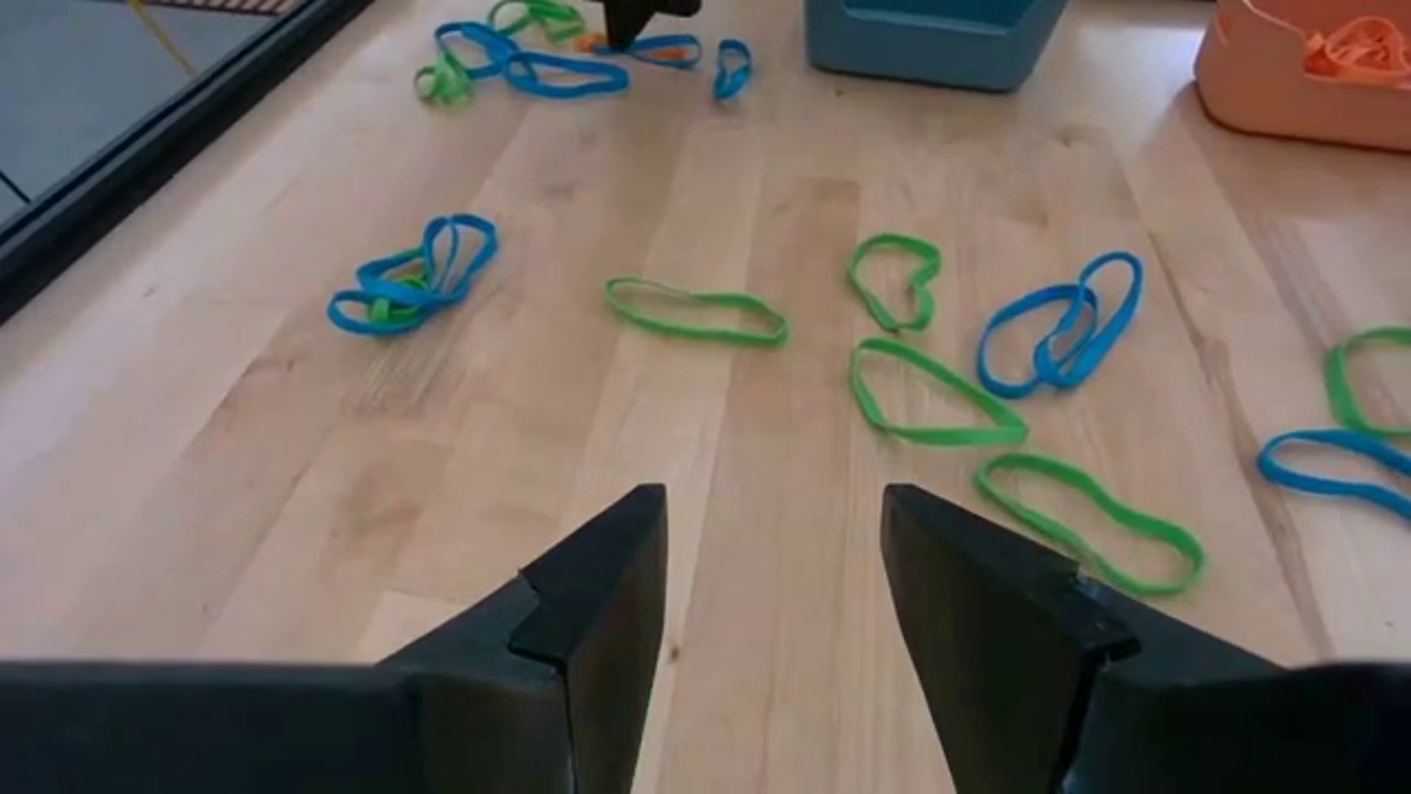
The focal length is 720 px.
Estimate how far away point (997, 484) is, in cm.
24.7
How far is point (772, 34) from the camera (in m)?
0.475
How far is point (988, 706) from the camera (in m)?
0.076
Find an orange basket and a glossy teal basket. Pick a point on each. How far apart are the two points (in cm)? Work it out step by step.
Orange basket: pixel (1306, 58), depth ≈ 37.0 cm
Glossy teal basket: pixel (953, 43), depth ≈ 40.6 cm
Gap in the image plane ≈ 17.5 cm
Depth gap = 40.6 - 37.0 = 3.6 cm
Distance = √(gap in the image plane² + depth gap²) = √(17.5² + 3.6²) = 17.9 cm
